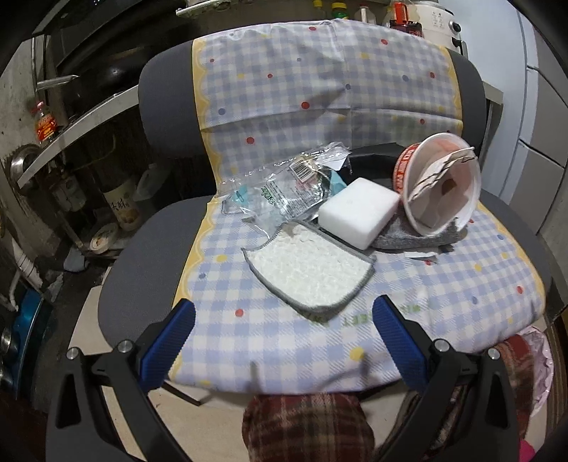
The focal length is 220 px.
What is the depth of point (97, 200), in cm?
99.0
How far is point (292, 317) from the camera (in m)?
0.21
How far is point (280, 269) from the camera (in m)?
0.26
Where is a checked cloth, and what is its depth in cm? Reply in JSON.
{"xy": [320, 341], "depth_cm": 19.4}
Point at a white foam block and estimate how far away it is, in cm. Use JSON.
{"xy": [359, 211], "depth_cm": 24.5}
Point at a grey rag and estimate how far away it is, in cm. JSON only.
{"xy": [415, 240], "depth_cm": 23.9}
